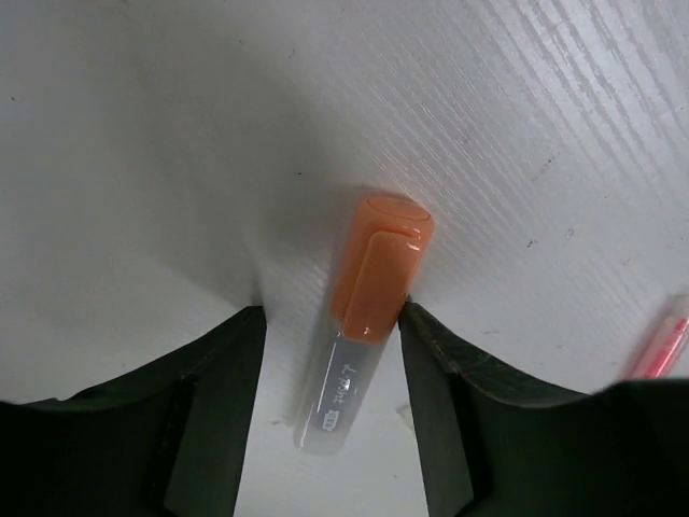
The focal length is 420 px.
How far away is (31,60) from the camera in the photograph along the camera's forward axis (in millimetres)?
101

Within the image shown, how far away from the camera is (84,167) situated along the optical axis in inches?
4.55

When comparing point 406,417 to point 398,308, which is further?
point 406,417

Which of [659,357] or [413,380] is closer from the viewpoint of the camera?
[413,380]

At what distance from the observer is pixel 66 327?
0.150 m

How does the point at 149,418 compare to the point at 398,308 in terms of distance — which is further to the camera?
the point at 398,308

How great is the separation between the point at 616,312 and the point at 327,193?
10.7 centimetres

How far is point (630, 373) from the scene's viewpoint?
16.0 centimetres

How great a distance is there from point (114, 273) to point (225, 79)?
0.074 metres

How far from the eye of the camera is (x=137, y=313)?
0.146 metres

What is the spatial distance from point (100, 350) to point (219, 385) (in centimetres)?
8.4

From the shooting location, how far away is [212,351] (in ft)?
0.322

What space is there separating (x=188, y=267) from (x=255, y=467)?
117 millimetres

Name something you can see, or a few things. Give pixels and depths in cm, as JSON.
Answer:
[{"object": "short marker", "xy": [371, 291], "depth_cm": 12.1}]

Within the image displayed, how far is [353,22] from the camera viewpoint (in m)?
0.095

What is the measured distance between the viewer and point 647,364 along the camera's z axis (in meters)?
0.157

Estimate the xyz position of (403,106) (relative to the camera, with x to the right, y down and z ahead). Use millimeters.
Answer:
(14, -40, 106)

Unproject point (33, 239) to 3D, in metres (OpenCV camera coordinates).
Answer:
(-0.097, -0.008, 0.129)
